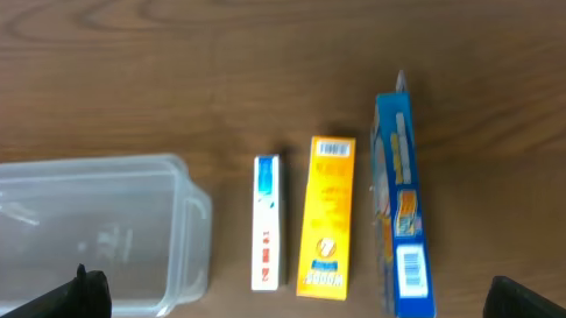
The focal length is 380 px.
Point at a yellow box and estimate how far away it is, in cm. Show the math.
Position in the image: (325, 239)
Endpoints: (321, 297), (333, 138)
Apparent size = √((333 - 321)² + (297 - 138)²) = 159 px
Physical size ≈ 13.8 cm
Distance = focal length × physical size / apparent size = 380 × 13.8 / 159 = 33.0 cm
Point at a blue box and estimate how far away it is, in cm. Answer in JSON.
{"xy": [397, 200], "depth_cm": 27.6}
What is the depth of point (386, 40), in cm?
43.0
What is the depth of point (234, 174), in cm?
41.0
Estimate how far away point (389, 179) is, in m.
0.281
